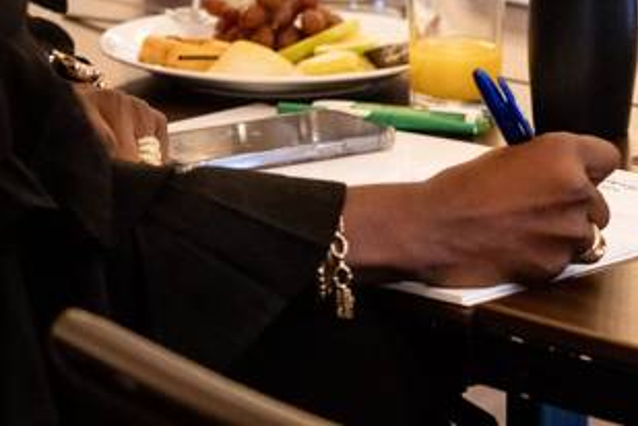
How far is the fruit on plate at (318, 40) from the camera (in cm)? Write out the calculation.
Edge pixels: (285, 58), (357, 23)
Physical size ~ 5.3 cm
Size in the image = sqrt((357 - 285)**2 + (58 - 23)**2) = 80 px
Focal length ~ 3650 px
Depth = focal length * physical size / size in the image = 3650 * 5.3 / 80 = 241.8 cm
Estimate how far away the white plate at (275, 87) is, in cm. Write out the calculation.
Edge pixels: (100, 37), (406, 37)
Physical size ~ 20.0 cm
Size in the image = 406 - 100 = 306 px
Depth = focal length * physical size / size in the image = 3650 * 20.0 / 306 = 238.6 cm
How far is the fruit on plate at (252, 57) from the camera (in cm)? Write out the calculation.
Edge pixels: (213, 63), (296, 71)
Physical size ~ 5.5 cm
Size in the image = sqrt((296 - 213)**2 + (71 - 63)**2) = 83 px
Depth = focal length * physical size / size in the image = 3650 * 5.5 / 83 = 241.9 cm
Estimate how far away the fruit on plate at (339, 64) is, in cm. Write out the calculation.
Edge pixels: (296, 65), (369, 61)
Physical size ~ 4.8 cm
Size in the image = sqrt((369 - 296)**2 + (65 - 61)**2) = 73 px
Depth = focal length * physical size / size in the image = 3650 * 4.8 / 73 = 240.0 cm
